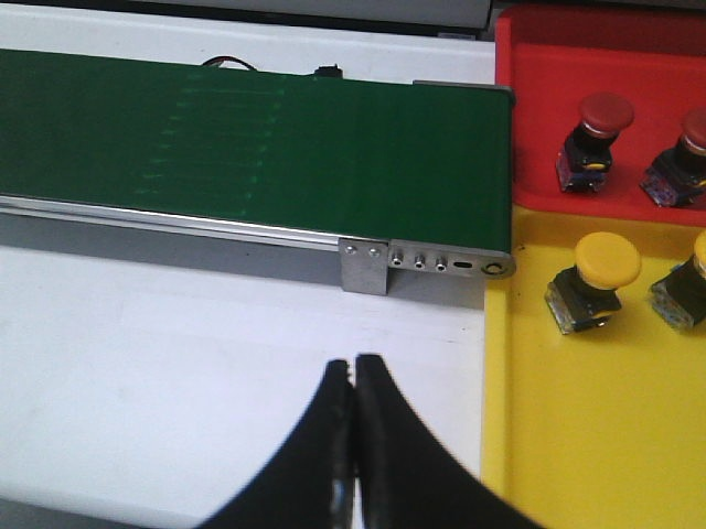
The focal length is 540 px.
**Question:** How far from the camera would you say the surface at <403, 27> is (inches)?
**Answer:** 22.6 in or so.

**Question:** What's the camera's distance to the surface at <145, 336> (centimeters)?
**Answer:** Estimated at 39.3 cm.

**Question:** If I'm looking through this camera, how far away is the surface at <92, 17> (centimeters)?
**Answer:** Approximately 59.9 cm.

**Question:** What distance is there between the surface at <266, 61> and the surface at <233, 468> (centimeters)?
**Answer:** About 39.1 cm apart.

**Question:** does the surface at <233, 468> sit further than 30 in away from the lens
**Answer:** Nope.

